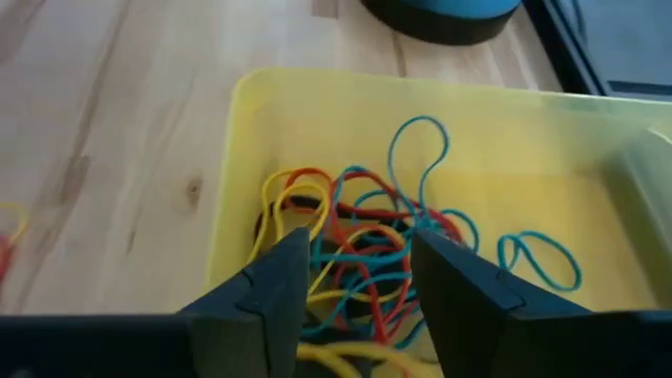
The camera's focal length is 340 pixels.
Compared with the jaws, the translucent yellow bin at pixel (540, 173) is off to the right.
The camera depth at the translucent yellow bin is 9 inches.
